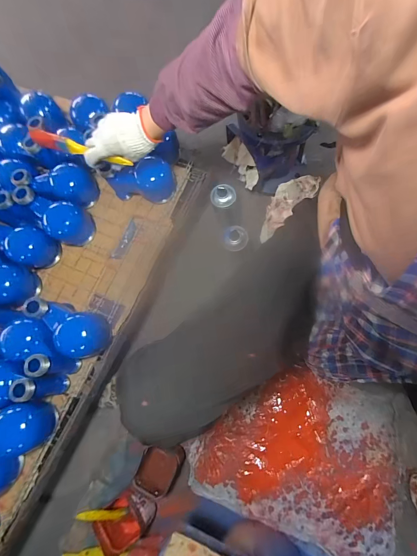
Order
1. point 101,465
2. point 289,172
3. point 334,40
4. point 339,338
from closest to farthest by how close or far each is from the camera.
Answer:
point 334,40 < point 339,338 < point 101,465 < point 289,172

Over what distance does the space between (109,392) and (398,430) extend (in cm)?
68.7

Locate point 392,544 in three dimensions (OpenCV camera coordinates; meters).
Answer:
(0.400, 0.572, 0.559)

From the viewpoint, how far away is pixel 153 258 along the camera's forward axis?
0.722 metres

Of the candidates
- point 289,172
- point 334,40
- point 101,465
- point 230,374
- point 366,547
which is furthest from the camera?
point 289,172

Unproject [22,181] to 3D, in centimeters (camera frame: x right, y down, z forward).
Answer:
(-40.1, -21.5, 67.9)

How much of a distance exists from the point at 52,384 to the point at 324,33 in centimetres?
70.1

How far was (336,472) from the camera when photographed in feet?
1.947

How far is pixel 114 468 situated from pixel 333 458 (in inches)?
20.01

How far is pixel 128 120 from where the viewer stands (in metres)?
0.523

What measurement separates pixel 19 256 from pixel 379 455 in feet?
2.964

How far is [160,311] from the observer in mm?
771

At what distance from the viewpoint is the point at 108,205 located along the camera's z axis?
29.04 inches

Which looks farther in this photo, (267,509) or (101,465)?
(101,465)

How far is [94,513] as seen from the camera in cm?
55.9

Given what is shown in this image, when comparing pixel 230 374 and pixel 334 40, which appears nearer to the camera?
pixel 334 40

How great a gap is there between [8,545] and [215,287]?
2.149 feet

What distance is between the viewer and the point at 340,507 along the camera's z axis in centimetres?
57.4

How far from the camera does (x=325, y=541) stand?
0.564 meters

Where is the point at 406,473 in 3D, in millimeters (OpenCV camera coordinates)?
(445, 432, 573)

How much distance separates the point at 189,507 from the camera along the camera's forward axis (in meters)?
0.646

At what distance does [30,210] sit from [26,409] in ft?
1.405

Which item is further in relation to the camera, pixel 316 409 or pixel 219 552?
pixel 316 409
